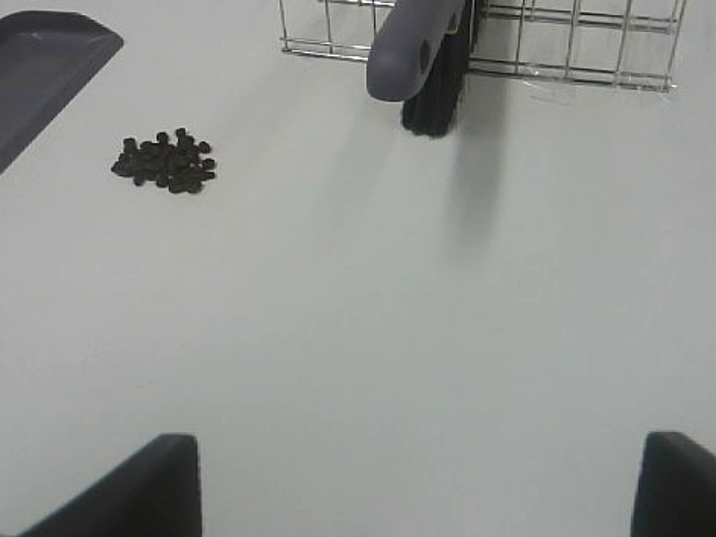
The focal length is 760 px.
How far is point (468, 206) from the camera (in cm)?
49.4
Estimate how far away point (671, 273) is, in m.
0.454
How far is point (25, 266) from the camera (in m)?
0.468
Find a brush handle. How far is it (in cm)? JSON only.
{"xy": [427, 9], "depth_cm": 38.0}
